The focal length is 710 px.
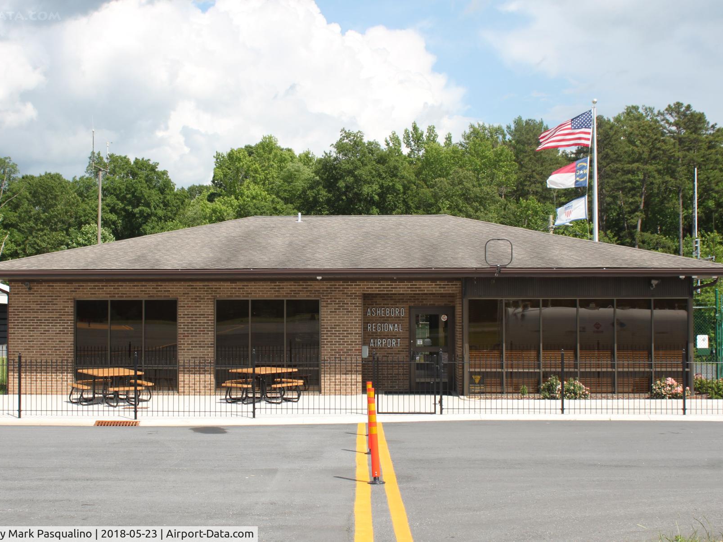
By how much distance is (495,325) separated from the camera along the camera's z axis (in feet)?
58.9

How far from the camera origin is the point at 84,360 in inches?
697

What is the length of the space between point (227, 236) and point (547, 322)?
368 inches

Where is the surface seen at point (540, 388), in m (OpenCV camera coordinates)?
(4.42, 2.91, 17.85)

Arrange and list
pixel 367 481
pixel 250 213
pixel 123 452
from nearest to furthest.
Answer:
pixel 367 481 < pixel 123 452 < pixel 250 213

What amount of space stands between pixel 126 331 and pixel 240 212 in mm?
44613

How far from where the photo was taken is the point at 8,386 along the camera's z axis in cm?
1736

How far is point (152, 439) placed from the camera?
11799 mm

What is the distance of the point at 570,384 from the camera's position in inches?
700

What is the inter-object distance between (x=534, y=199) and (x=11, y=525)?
6390 centimetres

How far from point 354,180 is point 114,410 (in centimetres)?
3918

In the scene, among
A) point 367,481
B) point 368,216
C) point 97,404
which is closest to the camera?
point 367,481

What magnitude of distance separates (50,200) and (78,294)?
5586cm

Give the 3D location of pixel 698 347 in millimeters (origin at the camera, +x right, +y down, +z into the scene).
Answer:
(9374, 2117, 20242)

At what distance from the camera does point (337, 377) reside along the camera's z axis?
17.8 metres

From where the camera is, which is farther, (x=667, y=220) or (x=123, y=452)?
(x=667, y=220)

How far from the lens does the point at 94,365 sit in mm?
17420

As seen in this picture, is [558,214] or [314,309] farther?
[558,214]

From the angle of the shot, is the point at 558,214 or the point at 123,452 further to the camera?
the point at 558,214

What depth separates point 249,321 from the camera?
1791 cm

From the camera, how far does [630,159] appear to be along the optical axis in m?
64.4

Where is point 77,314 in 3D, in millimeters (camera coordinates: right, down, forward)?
(-7188, 1103, 17789)

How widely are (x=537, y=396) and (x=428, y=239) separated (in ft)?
17.6
